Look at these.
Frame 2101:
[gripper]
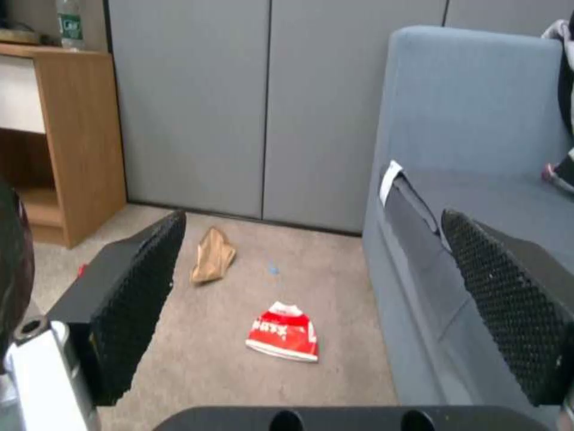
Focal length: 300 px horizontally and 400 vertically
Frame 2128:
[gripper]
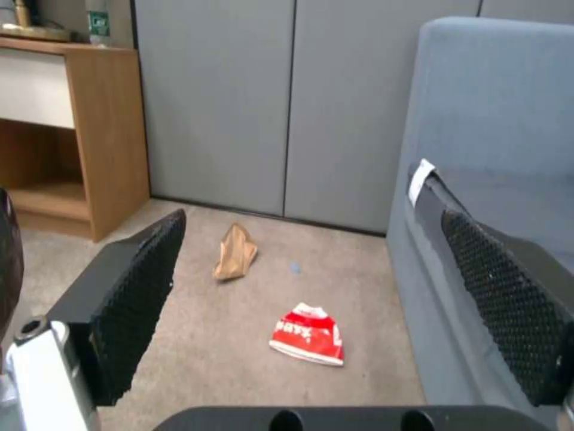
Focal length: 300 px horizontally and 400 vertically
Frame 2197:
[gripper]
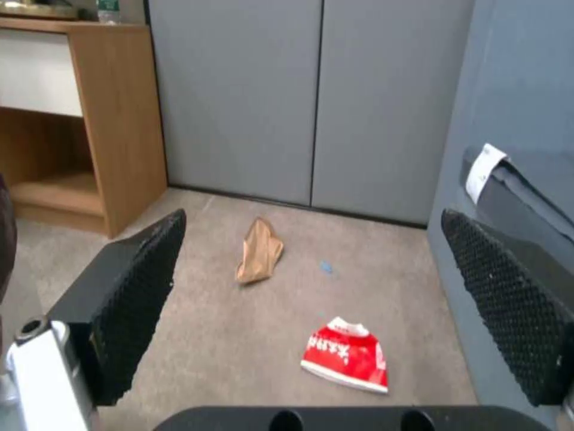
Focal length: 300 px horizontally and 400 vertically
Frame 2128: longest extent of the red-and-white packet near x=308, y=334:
6.3 inches
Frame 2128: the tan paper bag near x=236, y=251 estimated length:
7.3 inches
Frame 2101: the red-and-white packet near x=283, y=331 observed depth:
28.2 inches
